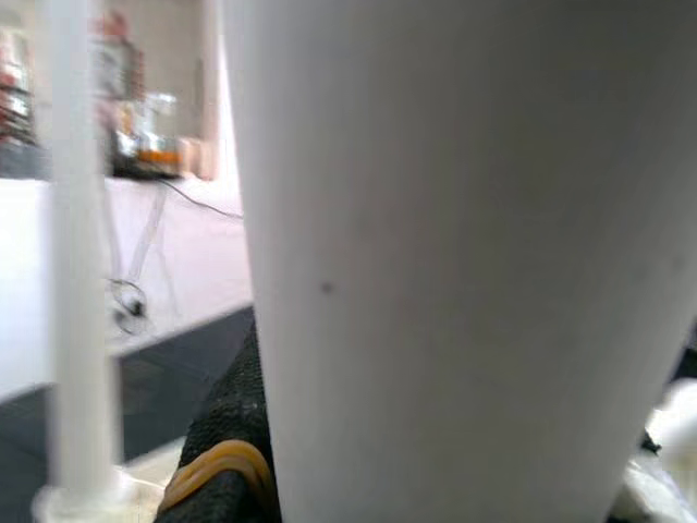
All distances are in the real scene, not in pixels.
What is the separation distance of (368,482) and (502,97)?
53 mm

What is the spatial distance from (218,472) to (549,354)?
0.165 feet

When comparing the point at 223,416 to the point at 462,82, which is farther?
the point at 223,416

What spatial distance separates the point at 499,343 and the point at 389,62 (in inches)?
1.30

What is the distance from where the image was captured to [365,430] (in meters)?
0.059

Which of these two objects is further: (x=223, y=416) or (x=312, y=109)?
(x=223, y=416)

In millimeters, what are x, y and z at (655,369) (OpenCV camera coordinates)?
(40, 15, 56)

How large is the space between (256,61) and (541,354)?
48 mm

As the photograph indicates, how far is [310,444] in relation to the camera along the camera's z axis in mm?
65

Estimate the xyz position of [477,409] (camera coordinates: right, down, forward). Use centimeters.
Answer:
(1.6, 1.9, 5.4)

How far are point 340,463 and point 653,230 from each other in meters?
0.050

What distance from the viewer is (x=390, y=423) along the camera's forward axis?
0.057m

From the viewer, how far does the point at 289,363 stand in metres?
0.063

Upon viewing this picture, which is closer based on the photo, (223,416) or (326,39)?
(326,39)

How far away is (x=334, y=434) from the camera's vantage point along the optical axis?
6.1cm

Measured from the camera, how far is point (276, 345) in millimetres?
64

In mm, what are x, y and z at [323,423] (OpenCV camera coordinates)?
(-3, 24, 62)

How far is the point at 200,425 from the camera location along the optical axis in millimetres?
70

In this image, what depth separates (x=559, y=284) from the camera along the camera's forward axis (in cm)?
4.8

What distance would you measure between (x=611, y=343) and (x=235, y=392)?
0.055 metres

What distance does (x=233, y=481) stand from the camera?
2.58 inches
